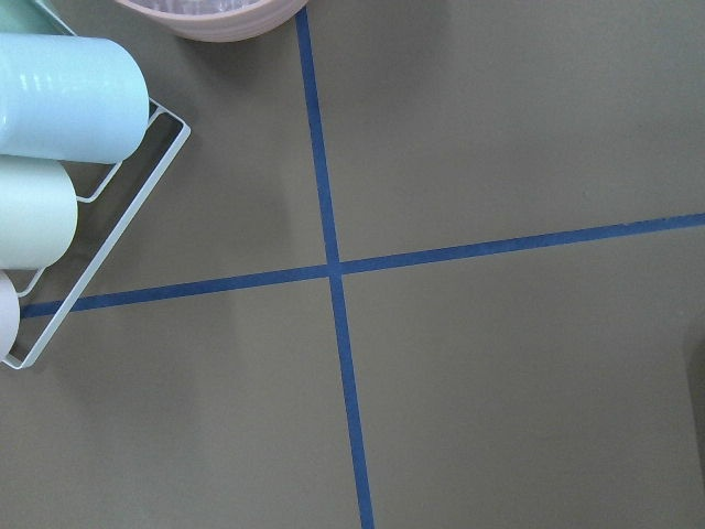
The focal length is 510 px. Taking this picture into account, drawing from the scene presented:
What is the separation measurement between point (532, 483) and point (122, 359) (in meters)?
0.335

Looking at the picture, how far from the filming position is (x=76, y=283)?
401mm

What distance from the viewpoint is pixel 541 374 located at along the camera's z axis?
0.405 m

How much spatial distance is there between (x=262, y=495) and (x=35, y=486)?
0.177m

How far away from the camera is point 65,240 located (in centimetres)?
31.0

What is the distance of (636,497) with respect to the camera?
0.401 metres

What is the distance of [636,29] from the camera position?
1.370 feet

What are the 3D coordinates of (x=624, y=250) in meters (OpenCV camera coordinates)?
(0.217, -0.013, 0.410)

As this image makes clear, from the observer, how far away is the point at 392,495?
399 mm

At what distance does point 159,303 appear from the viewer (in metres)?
0.404

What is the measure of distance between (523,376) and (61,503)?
14.74 inches

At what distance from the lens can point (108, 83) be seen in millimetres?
293

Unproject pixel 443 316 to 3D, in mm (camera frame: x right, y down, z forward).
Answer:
(72, 39, 406)

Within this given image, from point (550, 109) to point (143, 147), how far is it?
32.7 cm

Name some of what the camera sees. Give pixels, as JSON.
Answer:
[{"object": "cup rack", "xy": [65, 165]}]
